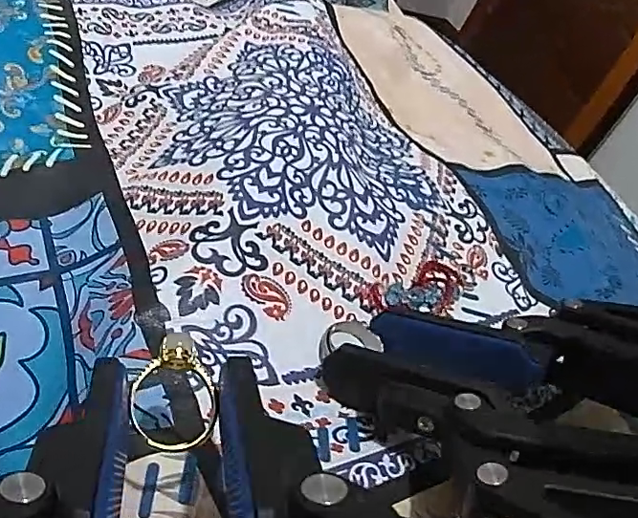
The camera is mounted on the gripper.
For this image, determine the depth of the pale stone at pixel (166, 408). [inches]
That's 5.8in.

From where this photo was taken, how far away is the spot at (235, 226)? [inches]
Close to 7.7in.

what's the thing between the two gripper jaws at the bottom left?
it's a gold ring with a pale stone on top.

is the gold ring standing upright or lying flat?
standing upright

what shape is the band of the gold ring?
it's a round, thin circle.

